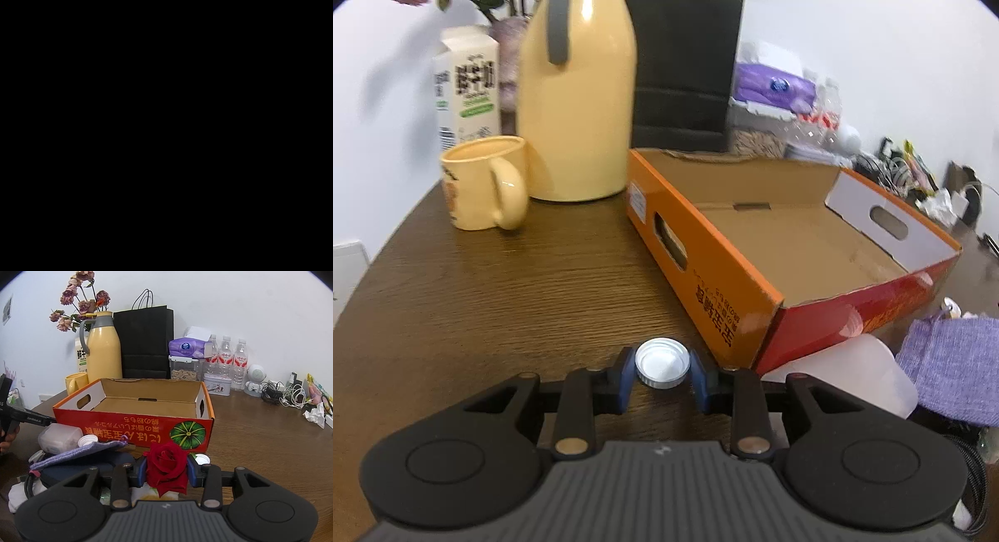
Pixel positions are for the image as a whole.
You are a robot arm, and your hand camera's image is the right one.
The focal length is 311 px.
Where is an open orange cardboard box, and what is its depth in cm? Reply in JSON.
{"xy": [750, 234], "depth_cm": 31.9}
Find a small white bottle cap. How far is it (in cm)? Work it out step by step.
Pixel: (663, 364)
Opposite edges: (662, 337), (662, 389)
Apparent size = 389 - 337 = 52 px
Physical size ≈ 2.5 cm
Depth = focal length × physical size / apparent size = 311 × 2.5 / 52 = 15.0 cm
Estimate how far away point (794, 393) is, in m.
0.083
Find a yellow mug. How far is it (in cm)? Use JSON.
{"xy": [485, 188], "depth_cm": 24.5}
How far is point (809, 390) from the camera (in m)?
0.084
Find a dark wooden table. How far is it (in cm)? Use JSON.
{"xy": [500, 282], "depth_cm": 21.8}
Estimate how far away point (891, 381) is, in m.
0.131
